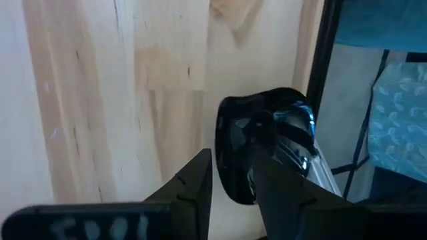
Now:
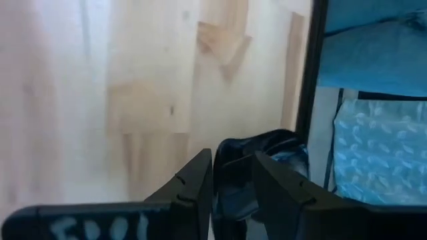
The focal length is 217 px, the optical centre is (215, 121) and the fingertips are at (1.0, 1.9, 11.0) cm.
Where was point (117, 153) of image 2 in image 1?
[145, 105]
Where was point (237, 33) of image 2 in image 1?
out of view
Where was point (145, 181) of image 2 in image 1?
[170, 131]
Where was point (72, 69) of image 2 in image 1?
[106, 36]
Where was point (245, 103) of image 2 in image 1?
[256, 63]
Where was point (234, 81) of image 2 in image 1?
[245, 44]
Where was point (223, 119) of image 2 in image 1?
[234, 78]
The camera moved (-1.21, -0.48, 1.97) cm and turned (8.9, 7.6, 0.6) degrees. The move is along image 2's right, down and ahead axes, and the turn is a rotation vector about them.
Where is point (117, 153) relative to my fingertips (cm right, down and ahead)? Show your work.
Match in image 1: (145, 105)
Lens distortion: small
Corrected for the turn = (145, 105) rotated by (-8.9, -7.6, -0.6) degrees = (111, 140)
Disparity in y = 140 - 153 = -13 px
Pixels from centre = 140 - 121 = 19 px
Depth = (focal length * move down - pixels from centre * move ahead) / disparity = (217 * (-0.48) - 19 * 1.97) / (-13) = (-104.16 - 37.43) / (-13) = -141.59 / (-13) = 10.9 cm
Right of the camera = (x - centre x) * depth / focal length = (117 - 215) * 10.9 / 217 = -4.9 cm
Down from the camera = (y - centre y) * depth / focal length = (153 - 121) * 10.9 / 217 = 1.6 cm
Offset = (right, down, depth) - fingertips = (-4.9, 1.6, 10.9) - (1.0, 1.9, 11.0) = (-5.9, -0.3, -0.1) cm
If I closed now, would that point be between the fingertips? no
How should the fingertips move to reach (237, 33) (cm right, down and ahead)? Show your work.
Match in image 1: out of view, so can't triangulate
Depth by eye ~ 13.3 cm
Right of the camera = (x - centre x) * depth / focal length = (237 - 215) * 13.3 / 217 = 1.3 cm
Down from the camera = (y - centre y) * depth / focal length = (33 - 121) * 13.3 / 217 = -5.4 cm
Offset = (right, down, depth) - fingertips = (1.3, -5.4, 13.3) - (1.0, 1.9, 11.0) = (0.3, -7.3, 2.3) cm
If I closed now, would that point be between the fingertips? no
